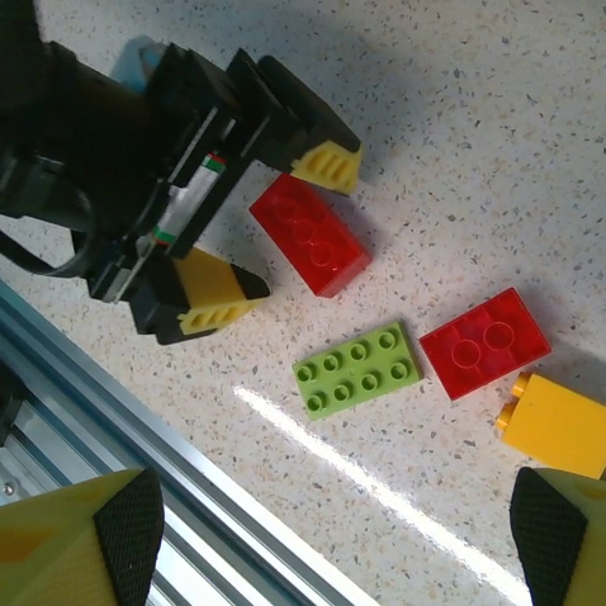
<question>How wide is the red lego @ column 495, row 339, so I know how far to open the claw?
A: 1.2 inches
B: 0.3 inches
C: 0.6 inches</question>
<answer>A</answer>
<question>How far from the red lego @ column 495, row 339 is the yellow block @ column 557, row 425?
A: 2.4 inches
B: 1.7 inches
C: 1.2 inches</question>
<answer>B</answer>
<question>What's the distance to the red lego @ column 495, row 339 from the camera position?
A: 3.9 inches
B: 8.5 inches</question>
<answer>B</answer>
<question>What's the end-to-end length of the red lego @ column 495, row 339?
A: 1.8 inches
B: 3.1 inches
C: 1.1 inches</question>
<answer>A</answer>
